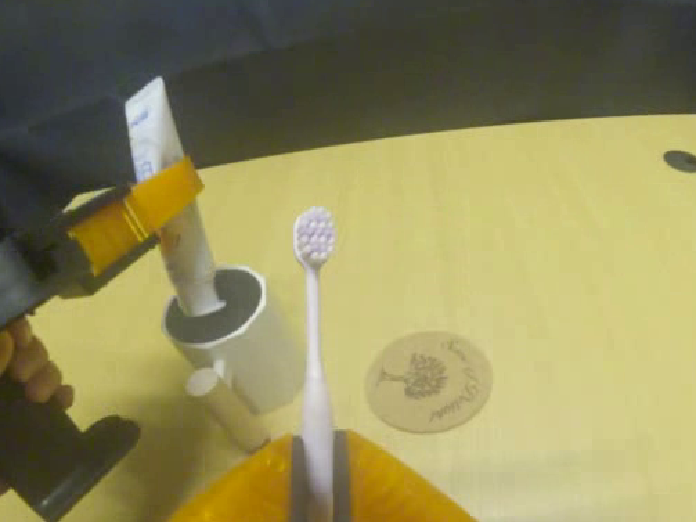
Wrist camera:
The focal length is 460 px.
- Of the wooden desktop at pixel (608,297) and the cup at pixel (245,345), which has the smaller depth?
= cup
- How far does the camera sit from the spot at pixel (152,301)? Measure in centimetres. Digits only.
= 44.7
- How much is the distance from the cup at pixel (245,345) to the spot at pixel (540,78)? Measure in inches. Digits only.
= 20.9
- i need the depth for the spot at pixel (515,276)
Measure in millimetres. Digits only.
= 347
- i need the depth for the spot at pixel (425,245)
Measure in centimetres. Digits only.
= 40.6
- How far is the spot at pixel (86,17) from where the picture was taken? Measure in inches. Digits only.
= 21.5
